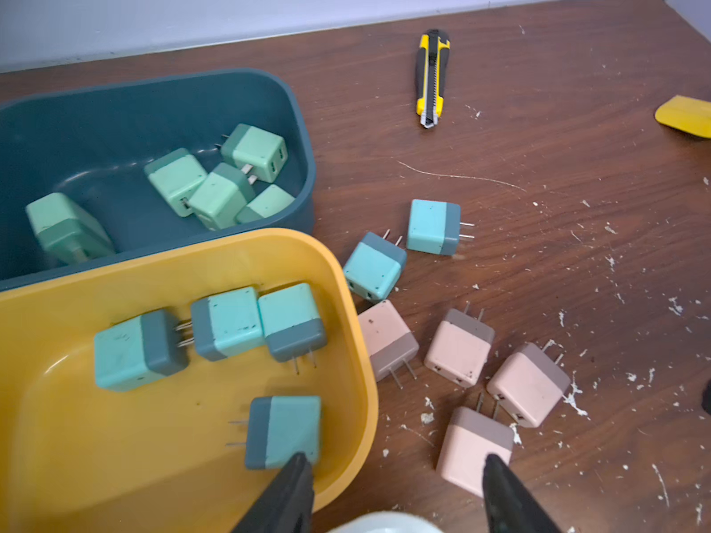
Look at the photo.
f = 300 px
Which side edge, left or right, could the yellow tray located at (81, 458) reach with the shorter sideways trip?
Answer: left
In a selfie-style mirrored version of this photo, is the dark teal bin located at (76, 143) on the right side?
Answer: yes
